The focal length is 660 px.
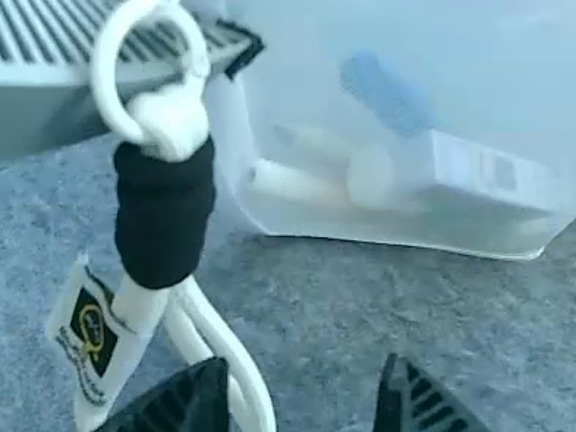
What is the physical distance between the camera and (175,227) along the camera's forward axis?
0.389ft

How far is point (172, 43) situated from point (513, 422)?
0.196 meters

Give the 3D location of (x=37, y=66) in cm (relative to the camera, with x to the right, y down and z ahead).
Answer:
(-3.7, -2.2, 9.8)

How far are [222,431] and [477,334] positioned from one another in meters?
0.178

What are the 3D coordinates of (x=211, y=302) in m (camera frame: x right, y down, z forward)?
(-0.032, 0.036, 0.273)

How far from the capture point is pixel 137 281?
0.124m

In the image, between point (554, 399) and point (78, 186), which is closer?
point (554, 399)

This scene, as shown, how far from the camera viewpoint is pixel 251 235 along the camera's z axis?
0.999 ft

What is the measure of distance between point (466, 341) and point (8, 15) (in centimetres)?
22.4

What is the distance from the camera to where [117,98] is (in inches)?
4.24

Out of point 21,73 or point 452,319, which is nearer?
point 21,73

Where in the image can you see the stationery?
(434,167)

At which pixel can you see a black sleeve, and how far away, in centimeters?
(163, 211), 11.6 centimeters

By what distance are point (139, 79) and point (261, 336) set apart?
0.547 ft

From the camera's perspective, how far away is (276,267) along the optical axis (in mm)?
291

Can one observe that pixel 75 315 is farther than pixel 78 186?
No

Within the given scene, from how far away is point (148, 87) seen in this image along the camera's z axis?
115 millimetres

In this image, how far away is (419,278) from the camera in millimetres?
297

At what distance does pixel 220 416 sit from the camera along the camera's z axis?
12.3cm
